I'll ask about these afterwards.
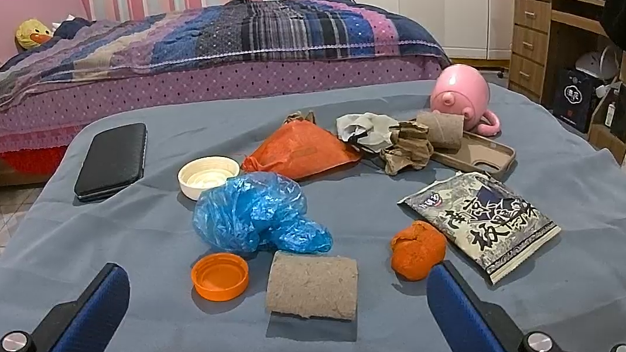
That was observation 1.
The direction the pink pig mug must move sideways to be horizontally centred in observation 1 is left.
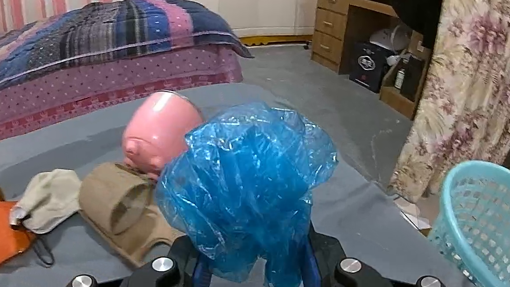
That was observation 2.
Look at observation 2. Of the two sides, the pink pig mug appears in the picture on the left.
